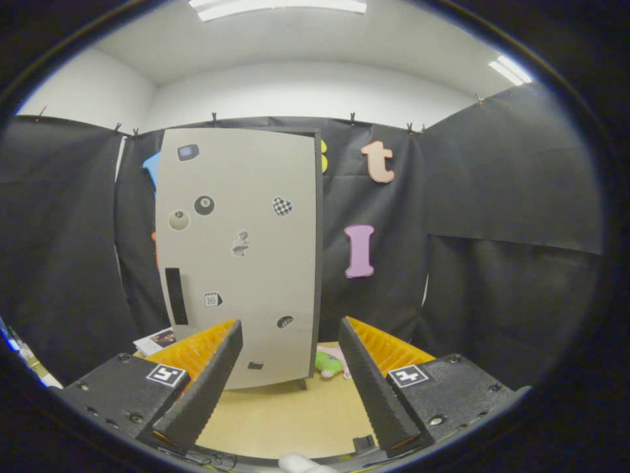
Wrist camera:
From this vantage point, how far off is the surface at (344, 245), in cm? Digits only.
105.8
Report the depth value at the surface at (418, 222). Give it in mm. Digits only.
1076
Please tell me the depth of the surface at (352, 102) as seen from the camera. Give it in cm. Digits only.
105.7
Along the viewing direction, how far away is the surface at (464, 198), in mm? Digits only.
806
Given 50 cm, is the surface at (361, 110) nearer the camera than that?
No
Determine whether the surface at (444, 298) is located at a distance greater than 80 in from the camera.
No
